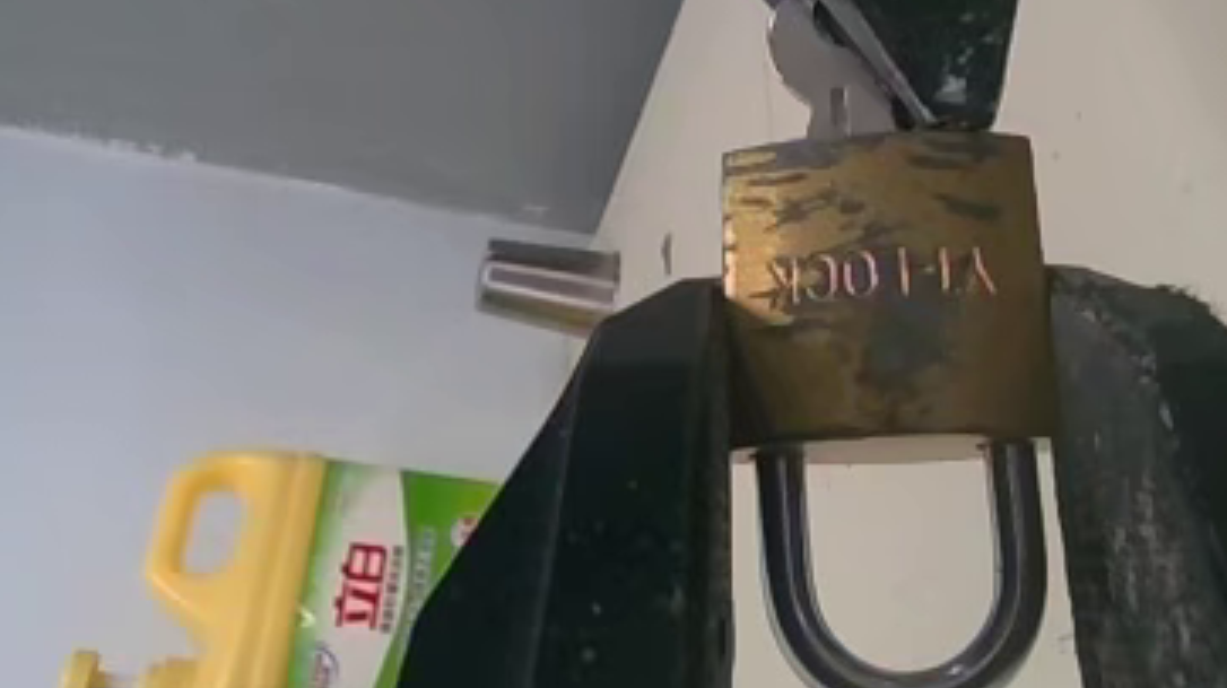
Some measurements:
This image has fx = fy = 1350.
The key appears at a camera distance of 11.3 centimeters.
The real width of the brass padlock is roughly 2.3 centimeters.
